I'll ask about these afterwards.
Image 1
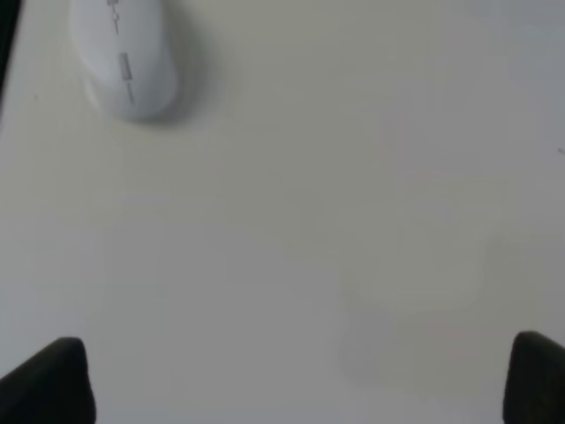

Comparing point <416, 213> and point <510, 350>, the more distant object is point <416, 213>.
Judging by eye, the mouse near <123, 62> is 35.1 centimeters from the camera.
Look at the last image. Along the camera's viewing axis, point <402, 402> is 36.8 centimeters out.
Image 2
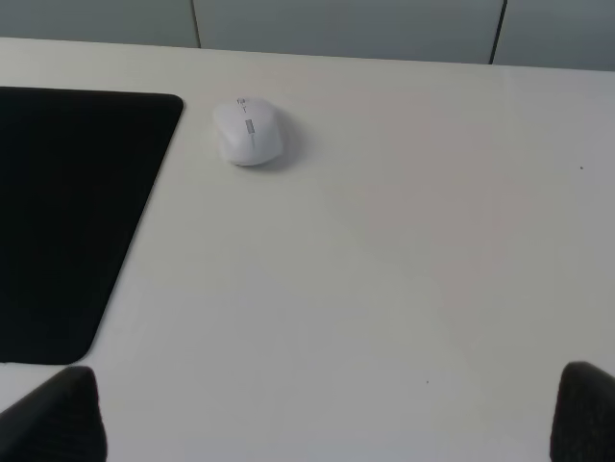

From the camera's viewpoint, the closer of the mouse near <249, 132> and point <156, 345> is point <156, 345>.
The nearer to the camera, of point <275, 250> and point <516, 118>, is point <275, 250>.
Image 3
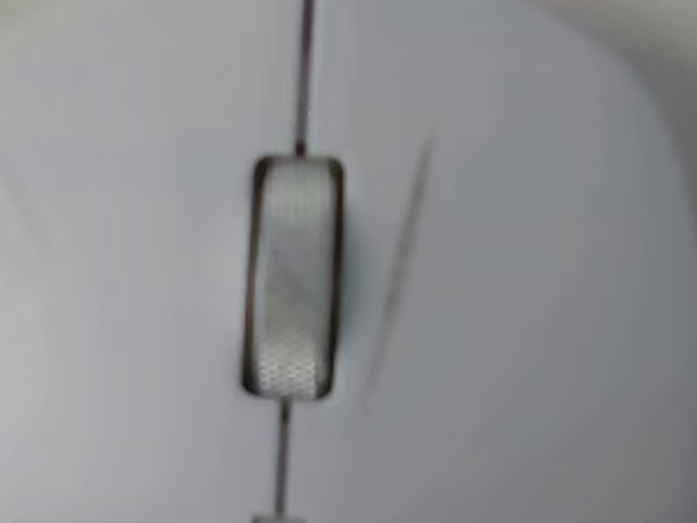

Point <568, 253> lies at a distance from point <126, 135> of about 3.5 centimeters.
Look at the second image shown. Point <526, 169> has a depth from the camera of 53.6 centimeters.
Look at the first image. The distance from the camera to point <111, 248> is 35.8 centimeters.
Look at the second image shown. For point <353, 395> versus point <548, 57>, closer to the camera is point <353, 395>.
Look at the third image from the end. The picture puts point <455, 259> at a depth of 38.7 centimeters.
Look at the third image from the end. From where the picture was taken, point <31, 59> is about 37.0 centimeters away.
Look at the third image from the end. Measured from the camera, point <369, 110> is 39.6 centimeters away.
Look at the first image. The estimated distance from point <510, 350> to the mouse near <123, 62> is 31.3 centimeters.
